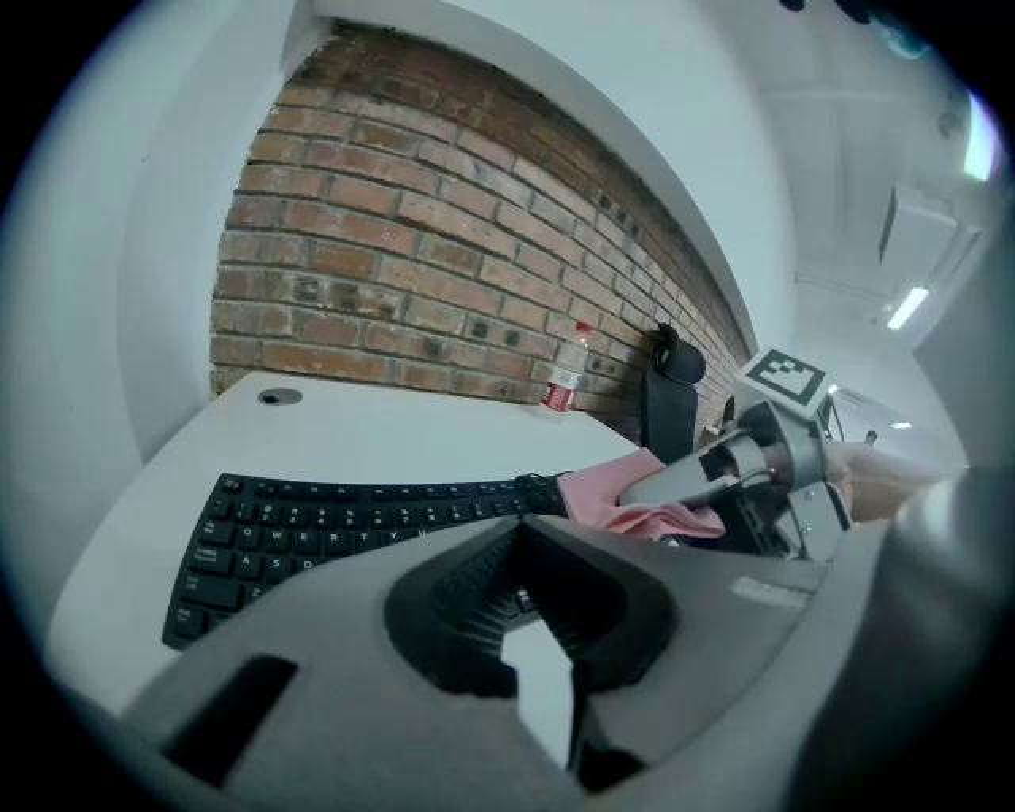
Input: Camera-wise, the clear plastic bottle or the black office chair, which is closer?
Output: The clear plastic bottle, by the look of it.
